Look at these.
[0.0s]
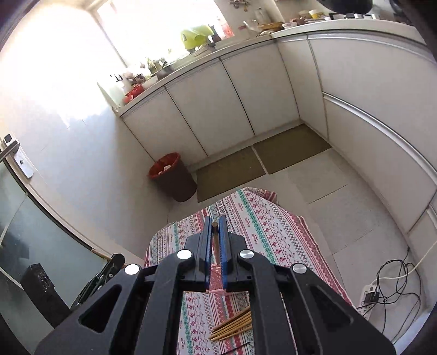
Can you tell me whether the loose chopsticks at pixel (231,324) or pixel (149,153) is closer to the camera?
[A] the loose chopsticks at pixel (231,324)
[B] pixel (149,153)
A
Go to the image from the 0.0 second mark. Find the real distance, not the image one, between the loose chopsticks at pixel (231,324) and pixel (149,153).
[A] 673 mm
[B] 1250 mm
B
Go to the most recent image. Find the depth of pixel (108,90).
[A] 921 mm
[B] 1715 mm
A
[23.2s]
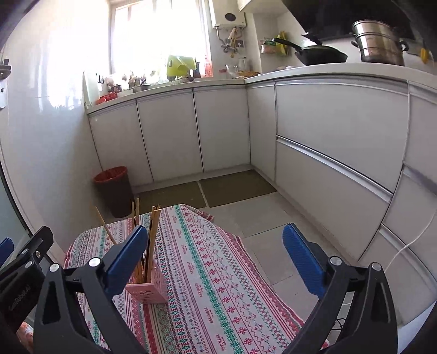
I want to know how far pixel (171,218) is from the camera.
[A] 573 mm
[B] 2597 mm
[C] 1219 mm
A
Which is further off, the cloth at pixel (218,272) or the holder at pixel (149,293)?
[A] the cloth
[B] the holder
A
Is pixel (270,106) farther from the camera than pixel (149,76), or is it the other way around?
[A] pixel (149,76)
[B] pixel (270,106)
A
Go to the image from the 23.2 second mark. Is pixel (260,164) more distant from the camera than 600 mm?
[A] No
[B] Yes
B
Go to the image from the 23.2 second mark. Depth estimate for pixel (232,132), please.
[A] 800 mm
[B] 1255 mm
B
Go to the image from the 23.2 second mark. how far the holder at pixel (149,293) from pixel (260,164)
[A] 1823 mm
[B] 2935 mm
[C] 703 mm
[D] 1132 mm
D
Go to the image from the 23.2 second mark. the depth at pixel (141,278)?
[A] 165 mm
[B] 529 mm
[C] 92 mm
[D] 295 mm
D
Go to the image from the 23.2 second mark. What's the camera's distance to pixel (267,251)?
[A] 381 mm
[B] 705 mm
B
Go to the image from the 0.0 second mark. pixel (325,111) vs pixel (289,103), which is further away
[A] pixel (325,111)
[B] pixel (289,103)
B
